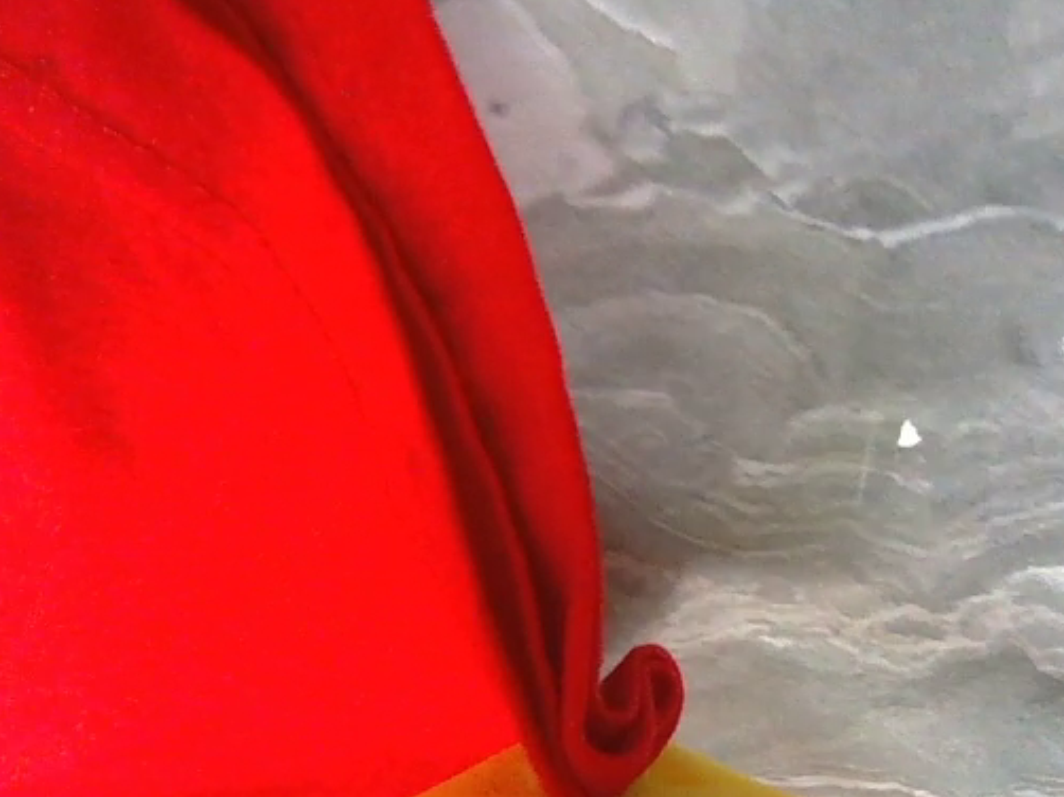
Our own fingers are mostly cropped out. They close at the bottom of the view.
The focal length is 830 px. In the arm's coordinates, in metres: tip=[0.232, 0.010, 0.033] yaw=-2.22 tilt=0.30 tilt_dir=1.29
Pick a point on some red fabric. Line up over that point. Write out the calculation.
Red fabric: at (251, 569)
Going straight down, the gripper lands at: (638, 634)
Offset right in the picture ≈ -0.052 m
Offset up in the picture ≈ 0.008 m
Picture right, in the arm's axes = (cos(yaw), sin(yaw)) = (cos(-2.22), sin(-2.22)) = (-0.605, -0.797)
Picture up, in the arm's axes = (-sin(yaw), cos(yaw)) = (0.797, -0.605)
Move = offset right × picture right + offset up × picture up = -0.052 × (-0.605, -0.797) + 0.008 × (0.797, -0.605) = (0.038, 0.037) m
Target = tip + move = (0.232, 0.010) + (0.038, 0.037) = (0.270, 0.047) m
Length of the move = √(0.038² + 0.037²) = 0.053 m
Lined up to begin with (within 0.02 m)? 0.053 ≥ 0.02, so no
